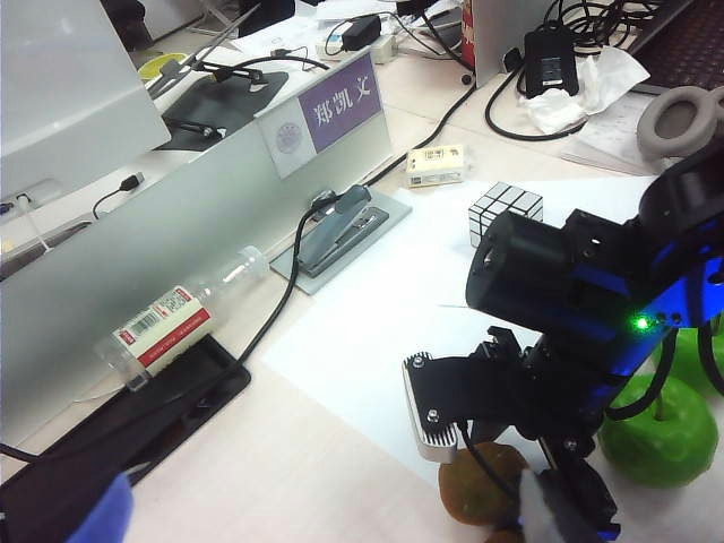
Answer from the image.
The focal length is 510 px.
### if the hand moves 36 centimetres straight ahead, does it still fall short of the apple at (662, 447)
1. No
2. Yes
1

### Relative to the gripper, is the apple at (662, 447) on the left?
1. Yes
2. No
2

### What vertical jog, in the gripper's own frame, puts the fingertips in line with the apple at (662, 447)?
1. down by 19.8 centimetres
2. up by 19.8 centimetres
1

